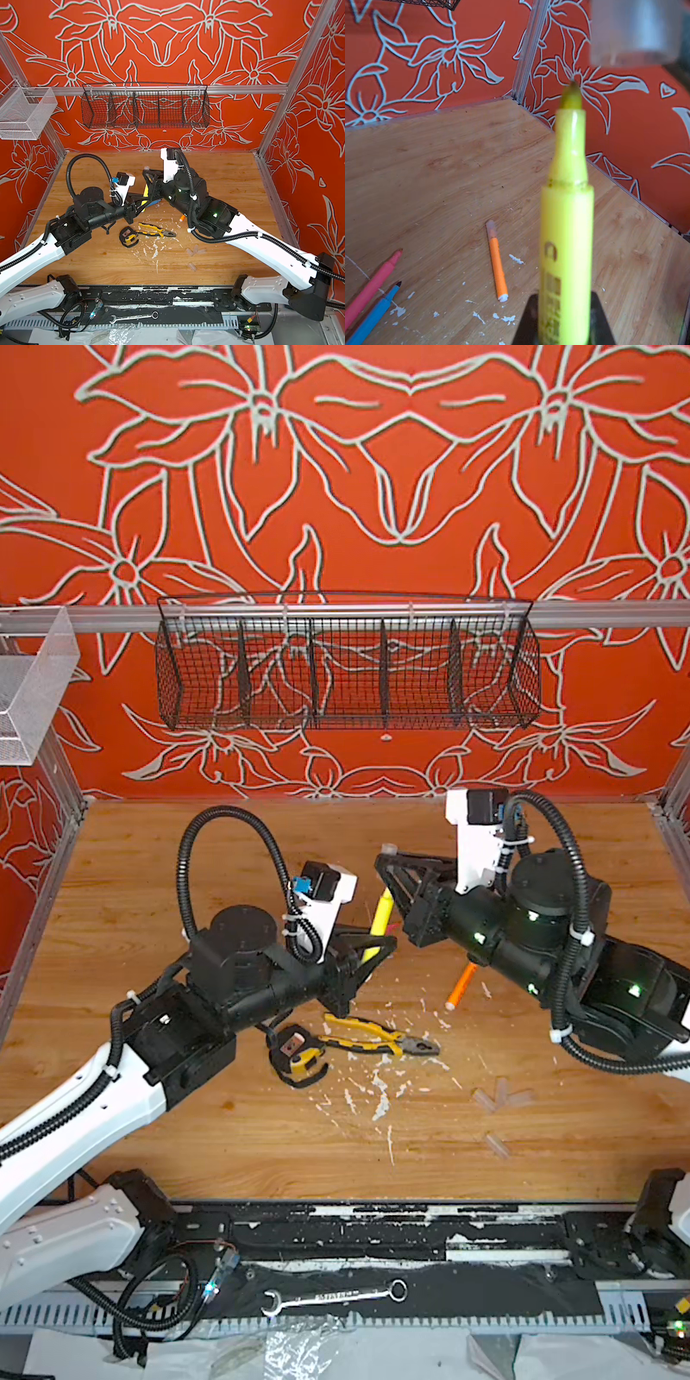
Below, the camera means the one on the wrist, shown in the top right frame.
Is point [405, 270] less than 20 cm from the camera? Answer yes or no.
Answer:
No
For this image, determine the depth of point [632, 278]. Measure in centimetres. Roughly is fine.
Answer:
Roughly 45 cm.
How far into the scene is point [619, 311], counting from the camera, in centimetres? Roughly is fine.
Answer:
40 cm, roughly.
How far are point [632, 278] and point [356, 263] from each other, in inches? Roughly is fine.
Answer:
Approximately 18 in.
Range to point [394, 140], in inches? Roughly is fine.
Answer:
Its depth is about 22 in.
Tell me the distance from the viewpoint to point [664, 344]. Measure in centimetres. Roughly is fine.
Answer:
38 cm from the camera.
